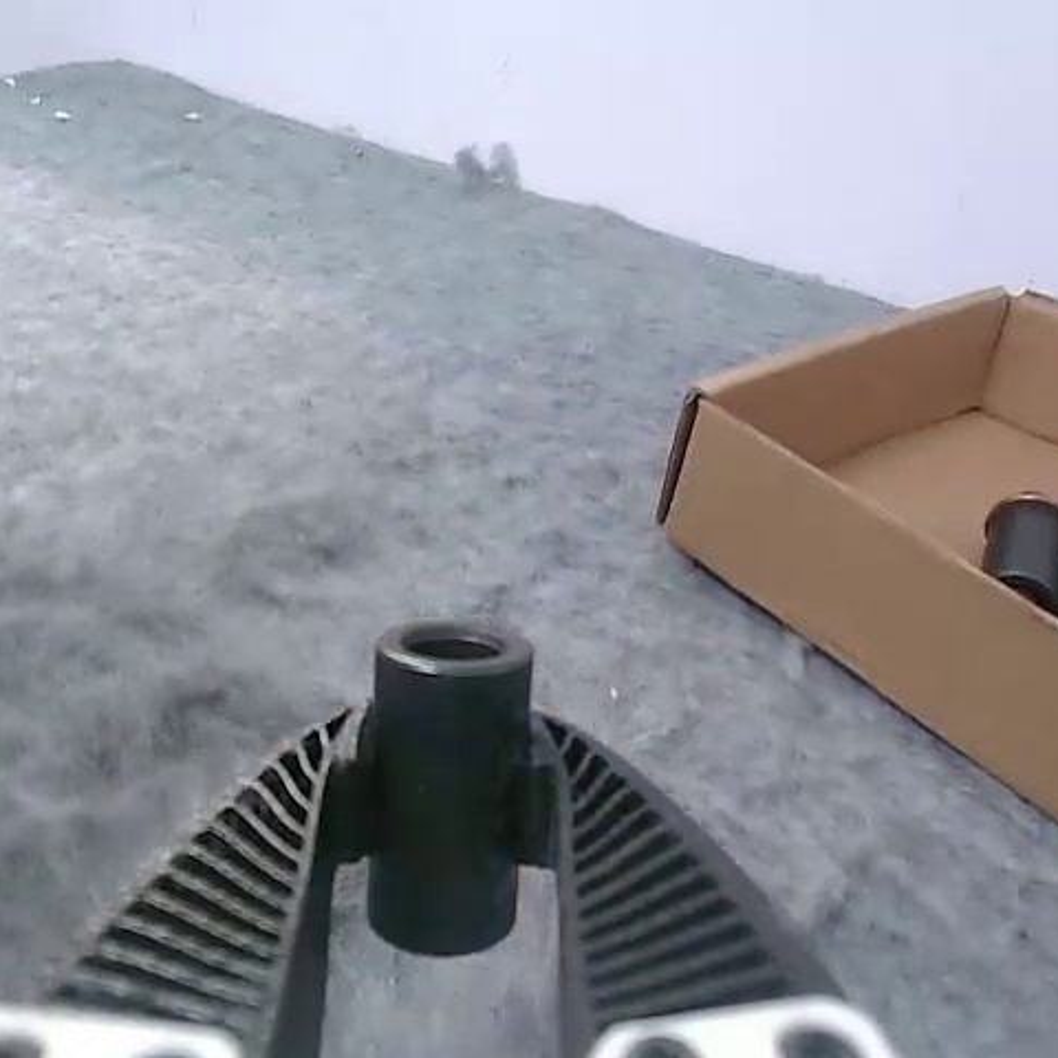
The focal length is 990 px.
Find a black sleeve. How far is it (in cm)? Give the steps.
Pixel: (448, 805)
Opposite edges: (451, 622), (451, 955)
Size in the image = 955 - 622 = 333 px
Actual size ≈ 4.0 cm
Distance = focal length · actual size / size in the image = 990 · 4.0 / 333 = 11.9 cm
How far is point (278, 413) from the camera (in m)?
0.294
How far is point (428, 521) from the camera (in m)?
0.256
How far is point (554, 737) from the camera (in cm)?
11.8
